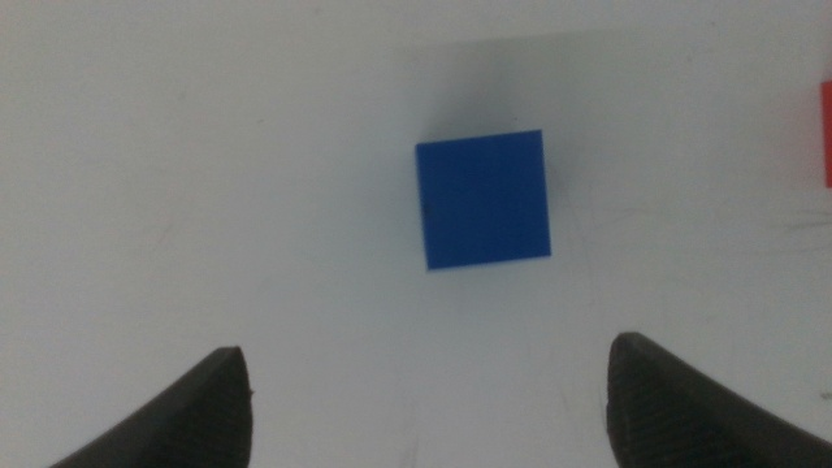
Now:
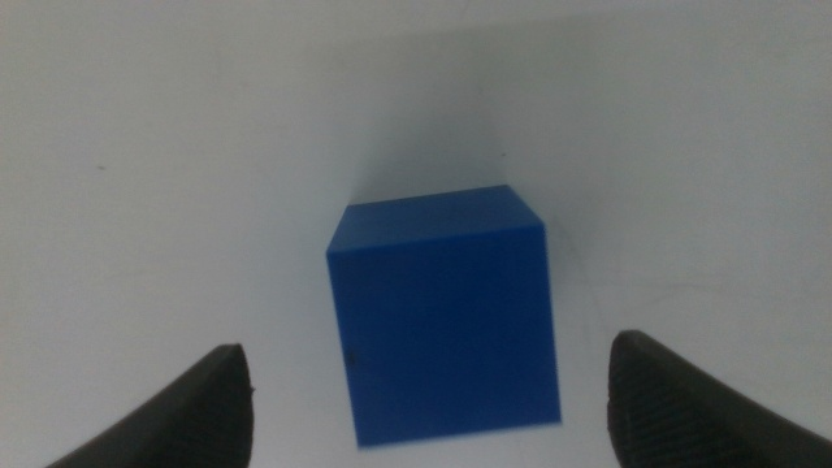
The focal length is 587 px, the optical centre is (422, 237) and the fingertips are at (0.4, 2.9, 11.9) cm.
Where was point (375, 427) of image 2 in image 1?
[439, 252]
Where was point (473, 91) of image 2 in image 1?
[498, 78]
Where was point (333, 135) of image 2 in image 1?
[408, 103]
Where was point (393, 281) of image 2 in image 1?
[453, 162]
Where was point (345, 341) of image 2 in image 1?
[422, 198]
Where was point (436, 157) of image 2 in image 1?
[472, 118]
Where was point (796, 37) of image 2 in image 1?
[698, 48]
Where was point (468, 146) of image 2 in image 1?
[493, 112]
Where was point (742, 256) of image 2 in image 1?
[673, 190]
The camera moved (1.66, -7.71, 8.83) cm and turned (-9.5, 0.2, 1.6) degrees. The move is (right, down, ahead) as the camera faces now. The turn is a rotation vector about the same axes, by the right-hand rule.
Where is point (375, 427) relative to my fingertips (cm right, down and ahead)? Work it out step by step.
Match in image 1: (439, 252)
Lens distortion: small
Corrected for the turn = (439, 252) rotated by (9.5, -0.2, -1.6) degrees = (436, 154)
Parallax in y = 154 - 427 = -273 px
Pixels from centre = 154 - 237 = -83 px
Depth = (focal length * move down - pixels from centre * move ahead) / parallax = (587 * (-7.71) - (-83) * 8.83) / (-273) = (-4525.77 - (-732.89)) / (-273) = -3792.88 / (-273) = 13.9 cm
Right of the camera = (x - centre x) * depth / focal length = (375 - 422) * 13.9 / 587 = -1.1 cm
Down from the camera = (y - centre y) * depth / focal length = (427 - 237) * 13.9 / 587 = 4.5 cm
From the fingertips = (right, down, depth) - fingertips = (-1.1, 4.5, 13.9) - (0.4, 2.9, 11.9) = (-1.5, 1.6, 2.0) cm
Between the fingers? no
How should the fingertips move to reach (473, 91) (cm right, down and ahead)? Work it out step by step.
Match in image 1: (498, 78)
Lens distortion: small
Corrected for the turn = (498, 78) rotated by (9.5, -0.2, -1.6) degrees = (494, -35)
Parallax in y = -35 - 91 = -126 px
Pixels from centre = -35 - 237 = -272 px
Depth = (focal length * move down - pixels from centre * move ahead) / parallax = (587 * (-7.71) - (-272) * 8.83) / (-126) = (-4525.77 - (-2401.76)) / (-126) = -2124.01 / (-126) = 16.9 cm
Right of the camera = (x - centre x) * depth / focal length = (473 - 422) * 16.9 / 587 = 1.5 cm
Down from the camera = (y - centre y) * depth / focal length = (91 - 237) * 16.9 / 587 = -4.2 cm
From the fingertips = (right, down, depth) - fingertips = (1.5, -4.2, 16.9) - (0.4, 2.9, 11.9) = (1.1, -7.1, 5.0) cm
Between the fingers? no
